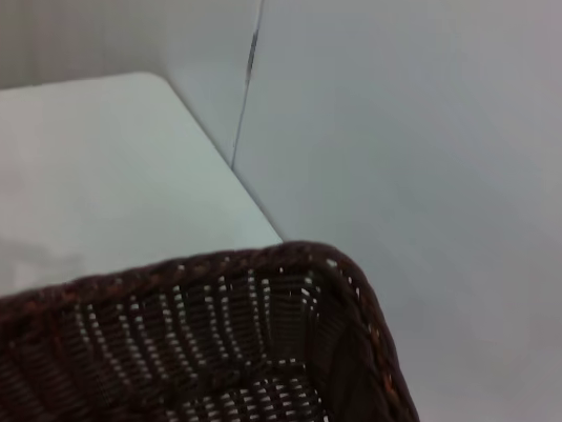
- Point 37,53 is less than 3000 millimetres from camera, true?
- Yes.
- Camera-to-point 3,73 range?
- 1537 millimetres.
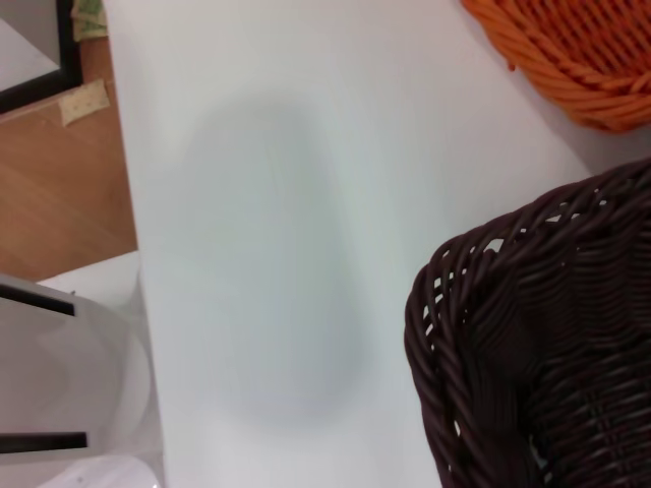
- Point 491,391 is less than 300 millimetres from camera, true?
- Yes.
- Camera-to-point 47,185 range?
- 1300 millimetres.
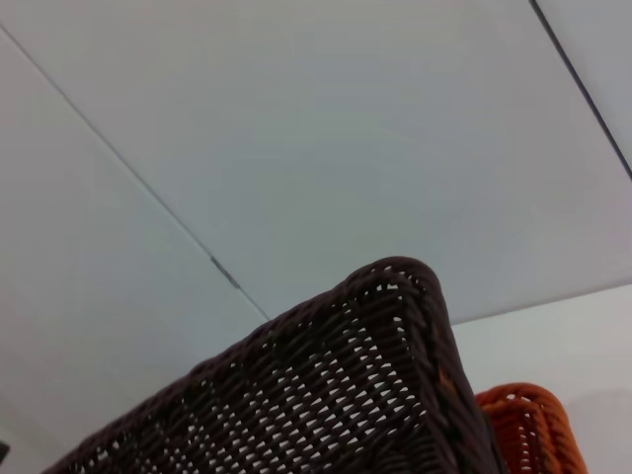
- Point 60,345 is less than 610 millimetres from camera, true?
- No.
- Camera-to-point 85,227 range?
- 681 millimetres.
